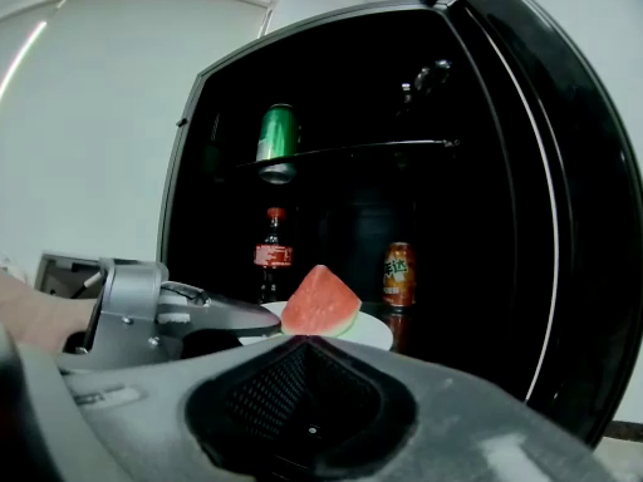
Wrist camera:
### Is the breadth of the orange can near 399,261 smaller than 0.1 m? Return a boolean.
True

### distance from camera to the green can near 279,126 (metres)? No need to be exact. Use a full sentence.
The green can near 279,126 is at a depth of 0.25 m.

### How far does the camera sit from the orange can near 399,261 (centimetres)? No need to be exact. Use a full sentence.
The camera is separated from the orange can near 399,261 by 30 cm.

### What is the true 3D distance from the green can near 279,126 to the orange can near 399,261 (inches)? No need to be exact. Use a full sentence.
Between the green can near 279,126 and the orange can near 399,261, the distance is 11 in.

